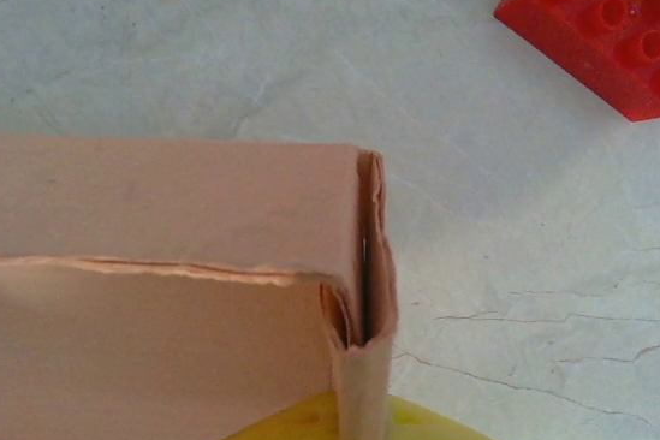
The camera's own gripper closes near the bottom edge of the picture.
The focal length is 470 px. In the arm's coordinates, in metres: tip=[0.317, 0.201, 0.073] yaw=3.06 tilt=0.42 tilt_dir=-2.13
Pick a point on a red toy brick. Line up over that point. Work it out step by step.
Red toy brick: at (618, 19)
Where the gripper would land: (316, 336)
Offset right in the image ≈ 0.086 m
Offset up in the image ≈ 0.094 m
Image right, in the arm's axes = (cos(yaw), sin(yaw)) = (cos(3.06), sin(3.06)) = (-0.997, 0.082)
Image up, in the arm's axes = (-sin(yaw), cos(yaw)) = (-0.082, -0.997)
Move = offset right * image right + offset up * image up = 0.086 * (-0.997, 0.082) + 0.094 * (-0.082, -0.997) = (-0.093, -0.087) m
New position = tip + move = (0.317, 0.201) + (-0.093, -0.087) = (0.224, 0.114) m
Distance to move = sqrt((-0.093)^2 + (-0.087)^2) = 0.127 m
Lined up before the move (within 0.02 m)? 0.127 >= 0.02, so no
